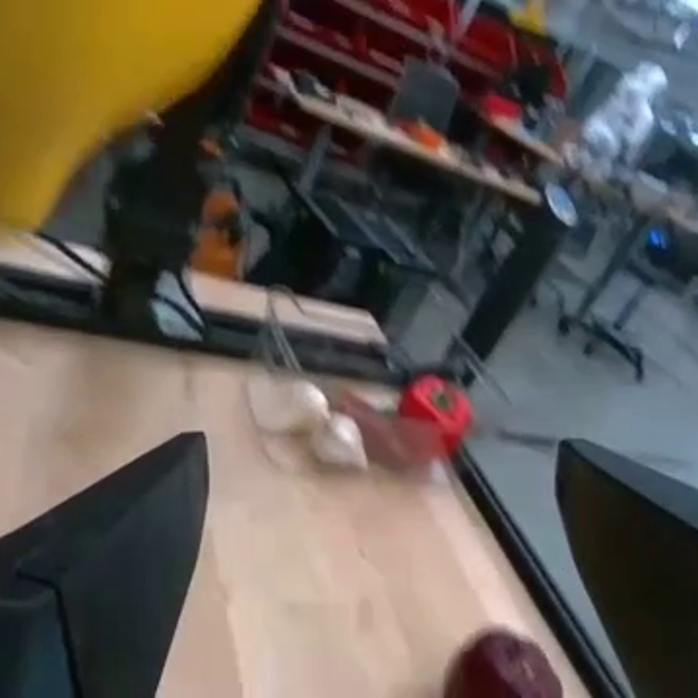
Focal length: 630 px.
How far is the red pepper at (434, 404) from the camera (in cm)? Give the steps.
True span ≈ 7.4 cm
Opposite edges: (411, 385), (466, 432)
Span in pixels = sqrt((466 - 411)^2 + (432 - 385)^2) = 72 px
Distance from the camera = focal length * true span / span in pixels = 630 * 7.4 / 72 = 64.8 cm
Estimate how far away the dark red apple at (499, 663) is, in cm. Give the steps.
True span ≈ 6.3 cm
Opposite edges: (450, 663), (547, 663)
Span in pixels = 547 - 450 = 97 px
Distance from the camera = focal length * true span / span in pixels = 630 * 6.3 / 97 = 40.9 cm
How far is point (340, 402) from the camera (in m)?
0.634
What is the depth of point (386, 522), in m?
0.588
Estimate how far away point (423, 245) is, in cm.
389.8
